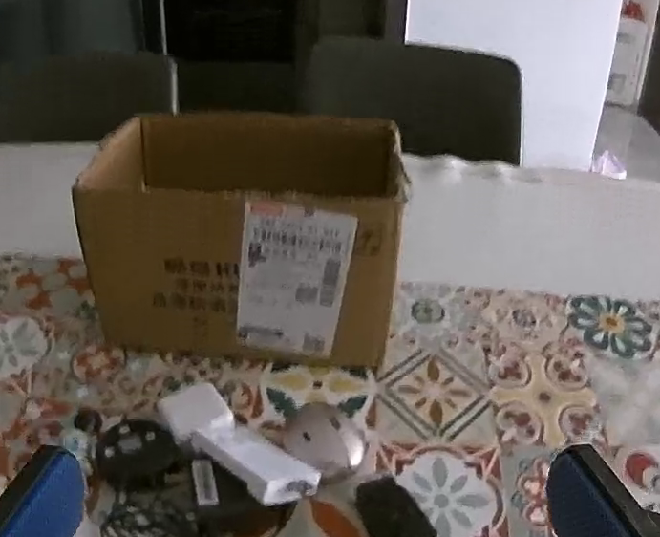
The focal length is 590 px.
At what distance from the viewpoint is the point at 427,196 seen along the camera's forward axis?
2.340 feet

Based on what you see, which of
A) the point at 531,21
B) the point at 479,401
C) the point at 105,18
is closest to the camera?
the point at 479,401

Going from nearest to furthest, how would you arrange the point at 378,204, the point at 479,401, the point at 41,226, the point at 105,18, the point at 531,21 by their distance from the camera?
the point at 378,204 → the point at 479,401 → the point at 41,226 → the point at 531,21 → the point at 105,18

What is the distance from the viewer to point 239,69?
3.38 meters

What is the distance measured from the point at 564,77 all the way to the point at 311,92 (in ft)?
3.05

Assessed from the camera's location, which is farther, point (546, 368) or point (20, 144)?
point (20, 144)

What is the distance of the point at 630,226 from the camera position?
0.68 meters

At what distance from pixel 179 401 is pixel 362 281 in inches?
6.03

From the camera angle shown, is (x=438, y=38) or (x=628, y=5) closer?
(x=438, y=38)

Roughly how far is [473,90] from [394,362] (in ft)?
1.98

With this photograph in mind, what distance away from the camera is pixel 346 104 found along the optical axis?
94.8 centimetres

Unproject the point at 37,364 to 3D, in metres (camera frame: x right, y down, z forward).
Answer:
(-0.247, 0.080, 0.451)

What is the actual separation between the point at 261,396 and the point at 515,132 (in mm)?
680

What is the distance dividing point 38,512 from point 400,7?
155.5cm

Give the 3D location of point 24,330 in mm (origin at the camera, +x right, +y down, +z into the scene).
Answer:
(-278, 55, 484)

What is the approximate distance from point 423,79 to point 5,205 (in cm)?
66.4

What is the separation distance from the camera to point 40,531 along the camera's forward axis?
8.6 centimetres

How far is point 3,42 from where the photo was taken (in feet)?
5.45

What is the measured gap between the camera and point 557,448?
40.1 centimetres

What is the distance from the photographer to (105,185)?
0.45m

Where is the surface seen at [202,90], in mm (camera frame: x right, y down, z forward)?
(-709, -998, 3137)

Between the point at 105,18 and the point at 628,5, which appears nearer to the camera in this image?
the point at 105,18

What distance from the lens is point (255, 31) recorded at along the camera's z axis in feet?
10.44
